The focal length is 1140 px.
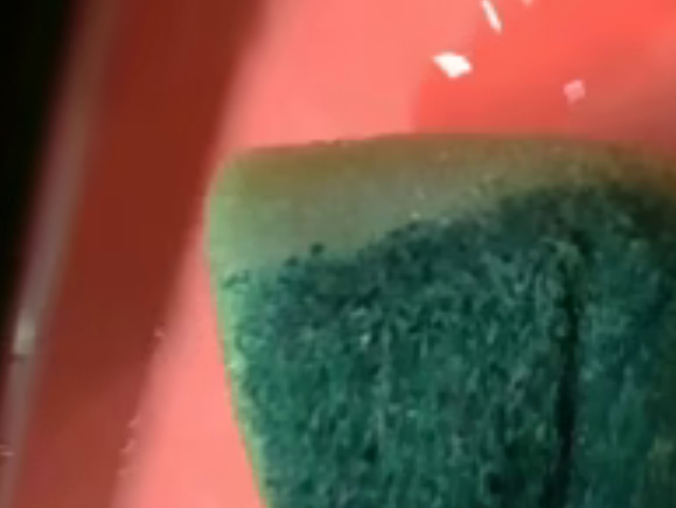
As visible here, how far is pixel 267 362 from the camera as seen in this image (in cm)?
8.0

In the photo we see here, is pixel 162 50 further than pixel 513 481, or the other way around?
pixel 162 50

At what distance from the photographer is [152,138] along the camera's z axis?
12.1 cm

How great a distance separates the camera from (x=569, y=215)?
0.079 m

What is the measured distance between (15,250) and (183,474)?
3.5 centimetres

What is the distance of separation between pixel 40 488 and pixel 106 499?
0.013 m

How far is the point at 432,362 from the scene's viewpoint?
7.6 cm

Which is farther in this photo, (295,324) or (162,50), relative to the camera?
(162,50)

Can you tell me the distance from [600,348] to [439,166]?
0.065ft

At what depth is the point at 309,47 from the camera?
4.77 inches

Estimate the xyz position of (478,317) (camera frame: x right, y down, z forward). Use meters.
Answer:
(0.010, 0.004, 0.076)

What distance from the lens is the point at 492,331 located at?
0.075m

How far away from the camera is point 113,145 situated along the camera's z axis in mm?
118

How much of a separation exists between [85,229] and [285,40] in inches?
1.10

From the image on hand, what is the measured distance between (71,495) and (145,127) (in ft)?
0.164

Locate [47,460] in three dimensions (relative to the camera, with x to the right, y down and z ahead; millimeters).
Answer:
(-33, 24, 136)

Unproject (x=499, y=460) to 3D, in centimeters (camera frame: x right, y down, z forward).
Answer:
(1.1, 1.3, 7.3)

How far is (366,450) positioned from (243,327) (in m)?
0.013

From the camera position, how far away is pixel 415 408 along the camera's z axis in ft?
0.247

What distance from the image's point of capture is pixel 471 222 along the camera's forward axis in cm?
8.0
